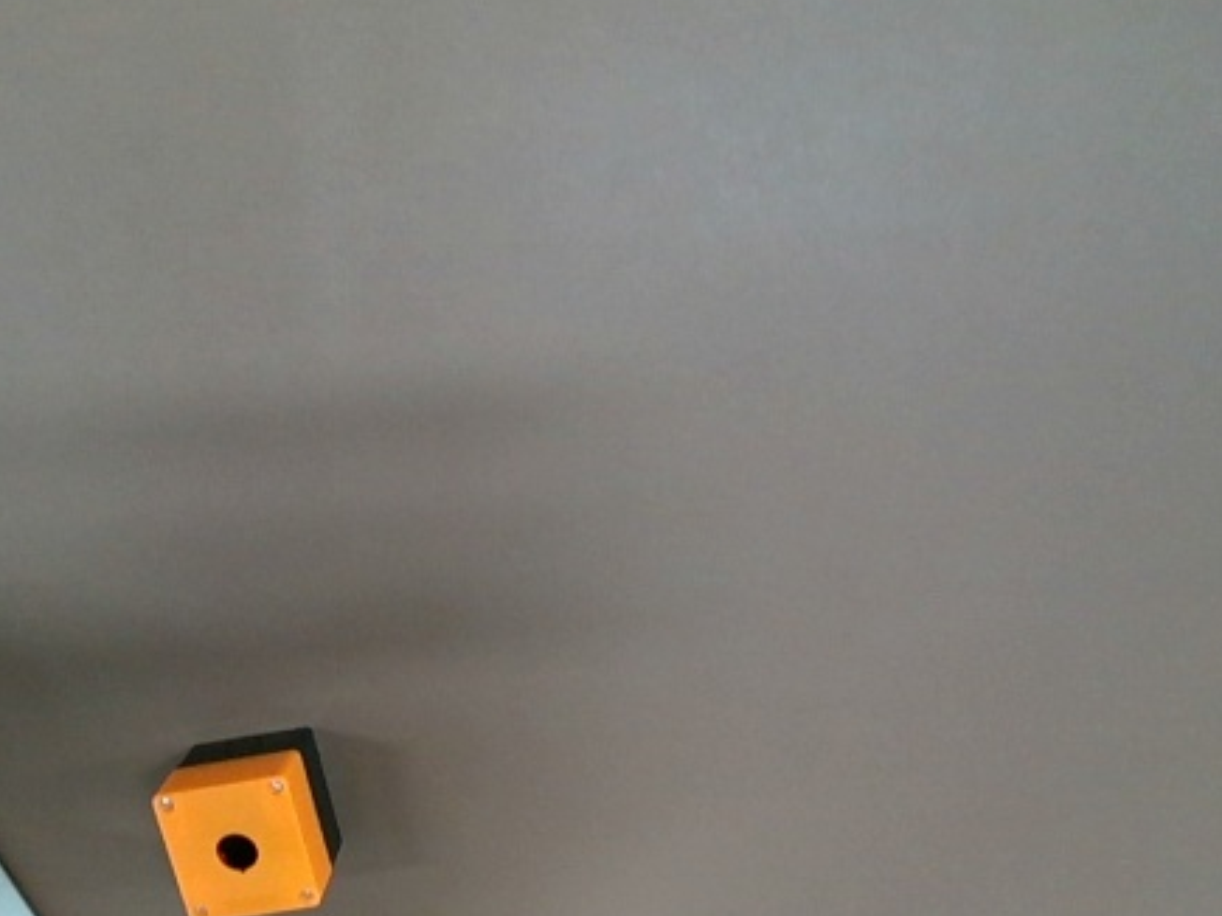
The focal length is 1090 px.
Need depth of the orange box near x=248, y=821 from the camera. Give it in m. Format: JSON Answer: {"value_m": 0.562}
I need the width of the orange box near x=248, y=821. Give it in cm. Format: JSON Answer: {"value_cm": 8.6}
